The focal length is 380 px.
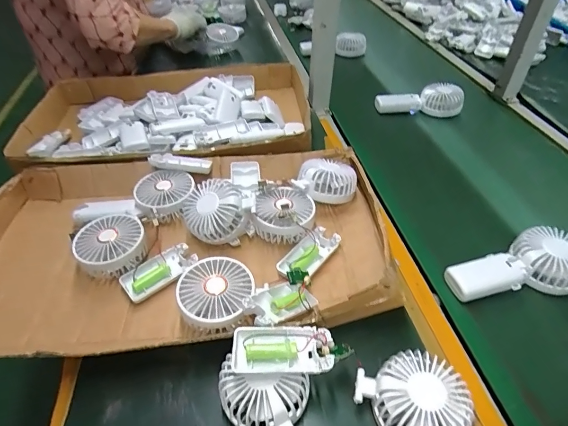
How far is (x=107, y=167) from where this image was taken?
0.619 metres

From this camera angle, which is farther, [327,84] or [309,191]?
[327,84]

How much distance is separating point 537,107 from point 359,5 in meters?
0.729

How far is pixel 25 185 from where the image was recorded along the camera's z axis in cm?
59.0

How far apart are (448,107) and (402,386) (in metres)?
0.654

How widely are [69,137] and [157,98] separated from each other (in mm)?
185

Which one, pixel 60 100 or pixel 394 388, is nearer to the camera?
pixel 394 388

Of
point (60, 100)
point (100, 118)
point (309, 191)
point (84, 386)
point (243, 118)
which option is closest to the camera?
point (84, 386)

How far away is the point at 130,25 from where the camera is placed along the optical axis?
757 mm

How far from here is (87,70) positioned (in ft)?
3.090

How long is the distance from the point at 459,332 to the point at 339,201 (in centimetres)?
22.9

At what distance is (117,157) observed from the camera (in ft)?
2.024

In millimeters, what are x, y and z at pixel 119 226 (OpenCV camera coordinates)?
(-218, 19, 500)

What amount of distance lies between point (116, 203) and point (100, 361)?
0.241 m

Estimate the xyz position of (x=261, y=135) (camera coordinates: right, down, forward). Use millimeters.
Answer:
(-38, -131, 638)

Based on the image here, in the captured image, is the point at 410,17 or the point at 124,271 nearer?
the point at 124,271

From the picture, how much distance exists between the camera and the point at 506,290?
0.471 meters

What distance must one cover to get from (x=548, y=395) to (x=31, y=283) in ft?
2.050

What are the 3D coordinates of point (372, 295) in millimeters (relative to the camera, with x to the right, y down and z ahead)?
(90, 84, 386)

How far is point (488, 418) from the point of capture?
14.26 inches

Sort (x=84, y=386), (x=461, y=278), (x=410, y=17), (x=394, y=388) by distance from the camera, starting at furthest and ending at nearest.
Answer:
(x=410, y=17)
(x=461, y=278)
(x=84, y=386)
(x=394, y=388)

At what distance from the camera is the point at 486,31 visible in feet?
3.639

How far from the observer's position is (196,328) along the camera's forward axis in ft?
1.415
